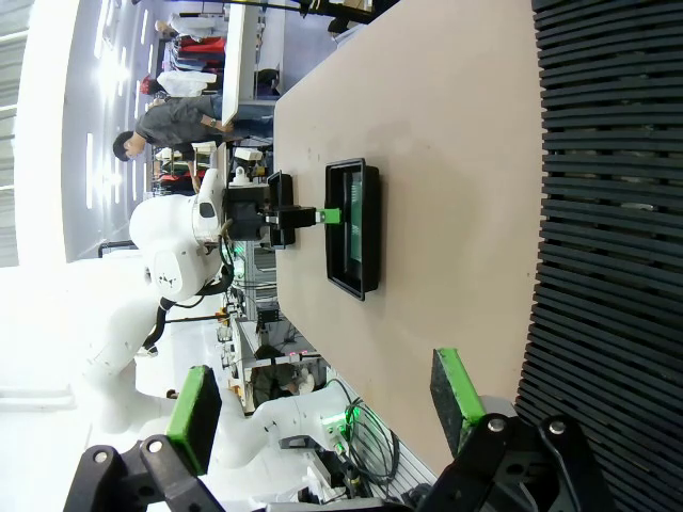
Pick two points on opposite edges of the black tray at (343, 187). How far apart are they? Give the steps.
True size ≈ 19.7 cm
Edges: (352, 160), (352, 294)
Apparent size = 294 − 160 = 134 px
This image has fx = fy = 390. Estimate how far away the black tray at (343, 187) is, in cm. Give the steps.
Distance from the camera = focal length × true size ÷ apparent size = 390 × 19.7 ÷ 134 = 57.3 cm
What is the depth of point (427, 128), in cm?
40.6
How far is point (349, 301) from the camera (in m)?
0.642
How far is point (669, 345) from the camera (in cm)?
16.4
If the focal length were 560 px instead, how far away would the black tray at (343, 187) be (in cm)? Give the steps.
Distance from the camera = focal length × true size ÷ apparent size = 560 × 19.7 ÷ 134 = 82.3 cm
